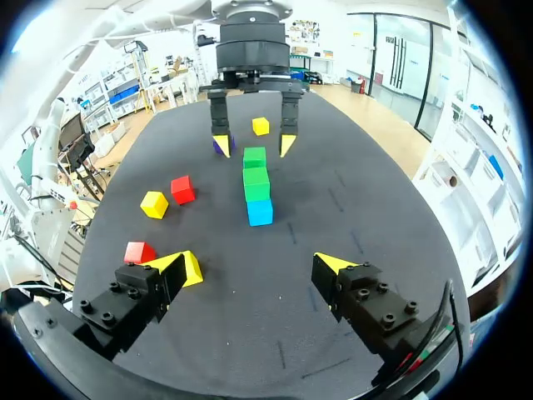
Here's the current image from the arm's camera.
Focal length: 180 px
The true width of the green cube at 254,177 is 0.029 m.
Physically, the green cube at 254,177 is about 0.040 m in length.
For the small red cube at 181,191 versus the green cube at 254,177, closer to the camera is the green cube.
